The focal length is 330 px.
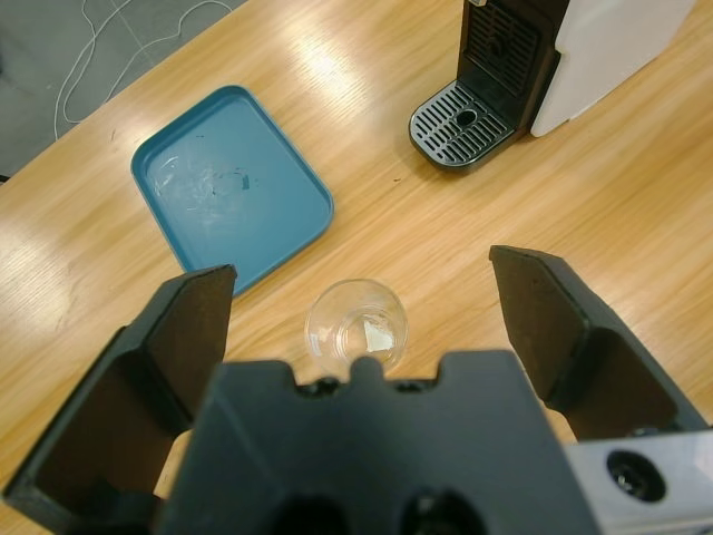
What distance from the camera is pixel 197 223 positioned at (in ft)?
1.206

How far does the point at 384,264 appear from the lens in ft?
1.054

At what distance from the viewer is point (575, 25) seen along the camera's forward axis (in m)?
0.205

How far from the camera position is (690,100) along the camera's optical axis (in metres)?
0.309

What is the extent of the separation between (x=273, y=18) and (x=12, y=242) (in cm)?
44.3

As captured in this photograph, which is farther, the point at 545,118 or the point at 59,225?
the point at 59,225

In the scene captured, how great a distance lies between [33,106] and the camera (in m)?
1.669

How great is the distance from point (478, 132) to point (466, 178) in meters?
0.043

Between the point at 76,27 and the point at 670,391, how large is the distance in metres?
2.836

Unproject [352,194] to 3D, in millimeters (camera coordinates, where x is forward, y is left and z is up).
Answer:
(347, 12, 99)

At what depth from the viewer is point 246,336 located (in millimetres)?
327

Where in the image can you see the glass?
[357,324]

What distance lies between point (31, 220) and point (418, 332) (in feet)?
1.653

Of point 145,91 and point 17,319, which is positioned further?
point 145,91

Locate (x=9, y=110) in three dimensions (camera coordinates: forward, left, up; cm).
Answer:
(170.4, 193.3, 97.1)

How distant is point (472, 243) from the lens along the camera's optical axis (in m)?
0.312

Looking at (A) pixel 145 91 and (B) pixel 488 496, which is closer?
(B) pixel 488 496

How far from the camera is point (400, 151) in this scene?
1.147 ft
